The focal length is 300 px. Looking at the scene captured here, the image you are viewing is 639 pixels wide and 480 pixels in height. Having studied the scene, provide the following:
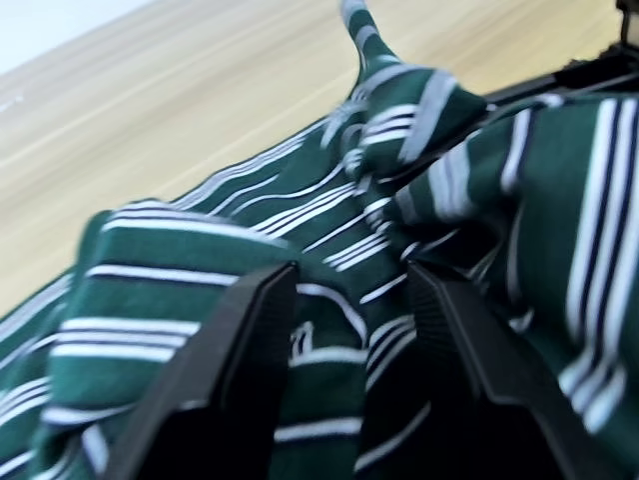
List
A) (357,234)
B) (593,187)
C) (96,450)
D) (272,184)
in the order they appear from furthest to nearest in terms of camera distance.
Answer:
(272,184) → (357,234) → (96,450) → (593,187)

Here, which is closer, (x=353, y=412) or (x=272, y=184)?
(x=353, y=412)

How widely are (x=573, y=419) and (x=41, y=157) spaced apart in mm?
372

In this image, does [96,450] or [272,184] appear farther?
[272,184]

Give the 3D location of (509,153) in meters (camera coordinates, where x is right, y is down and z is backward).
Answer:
(0.047, -0.027, -0.078)

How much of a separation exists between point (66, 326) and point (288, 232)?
8.8cm

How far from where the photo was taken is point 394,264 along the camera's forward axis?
112mm

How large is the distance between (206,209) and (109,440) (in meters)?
0.113

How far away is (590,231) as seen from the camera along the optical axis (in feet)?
0.217

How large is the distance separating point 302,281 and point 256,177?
0.307ft

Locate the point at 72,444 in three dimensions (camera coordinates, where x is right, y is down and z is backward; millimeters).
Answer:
(-78, 58, -92)

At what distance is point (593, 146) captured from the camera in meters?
0.065

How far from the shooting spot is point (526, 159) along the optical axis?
7.5 cm

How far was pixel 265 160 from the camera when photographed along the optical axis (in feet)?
0.607

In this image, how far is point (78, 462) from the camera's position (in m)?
0.088

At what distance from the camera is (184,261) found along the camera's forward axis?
0.333ft

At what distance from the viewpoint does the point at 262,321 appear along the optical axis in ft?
0.227

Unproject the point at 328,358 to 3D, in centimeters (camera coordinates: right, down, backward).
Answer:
(0.1, 3.3, -9.7)

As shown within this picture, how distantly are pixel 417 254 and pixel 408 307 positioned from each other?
0.020m

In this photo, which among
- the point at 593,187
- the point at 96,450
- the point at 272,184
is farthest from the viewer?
the point at 272,184

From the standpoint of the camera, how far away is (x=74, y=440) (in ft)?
0.300

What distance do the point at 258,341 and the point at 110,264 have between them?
6.8 cm

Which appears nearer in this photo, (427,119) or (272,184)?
(427,119)
